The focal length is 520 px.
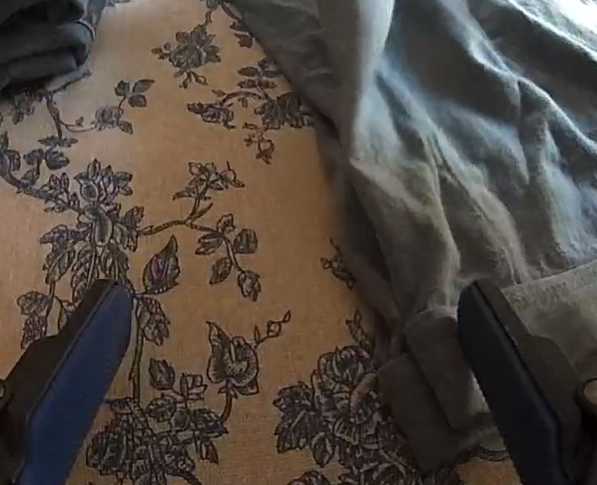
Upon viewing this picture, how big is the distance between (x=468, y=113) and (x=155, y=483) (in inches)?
6.45

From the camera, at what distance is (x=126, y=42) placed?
21.7 cm

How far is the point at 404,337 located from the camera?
133mm

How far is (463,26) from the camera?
8.44 inches

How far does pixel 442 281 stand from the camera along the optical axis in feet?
0.45

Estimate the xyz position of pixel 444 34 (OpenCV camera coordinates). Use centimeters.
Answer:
(6.5, -9.0, 21.0)

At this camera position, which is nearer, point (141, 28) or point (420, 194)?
point (420, 194)

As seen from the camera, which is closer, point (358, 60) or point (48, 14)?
point (48, 14)

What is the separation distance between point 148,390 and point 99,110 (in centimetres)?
11.4

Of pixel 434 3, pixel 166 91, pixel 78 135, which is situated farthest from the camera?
pixel 434 3

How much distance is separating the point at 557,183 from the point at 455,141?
41 millimetres

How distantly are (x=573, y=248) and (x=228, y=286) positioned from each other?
0.11 metres

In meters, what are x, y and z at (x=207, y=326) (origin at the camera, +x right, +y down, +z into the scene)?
(-0.024, 0.023, 0.136)

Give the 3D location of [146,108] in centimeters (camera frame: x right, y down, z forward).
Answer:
(-5.8, -5.0, 18.8)

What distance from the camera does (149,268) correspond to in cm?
14.5

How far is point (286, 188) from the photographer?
170 millimetres

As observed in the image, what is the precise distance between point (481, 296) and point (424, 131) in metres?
0.08

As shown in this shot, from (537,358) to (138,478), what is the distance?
8.9 centimetres

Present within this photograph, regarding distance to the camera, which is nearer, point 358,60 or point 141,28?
point 358,60

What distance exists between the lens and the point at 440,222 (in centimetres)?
14.7

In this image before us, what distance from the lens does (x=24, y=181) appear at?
15.8 cm

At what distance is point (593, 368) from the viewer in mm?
133

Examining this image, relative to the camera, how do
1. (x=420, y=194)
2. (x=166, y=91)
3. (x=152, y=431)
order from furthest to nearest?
1. (x=166, y=91)
2. (x=420, y=194)
3. (x=152, y=431)
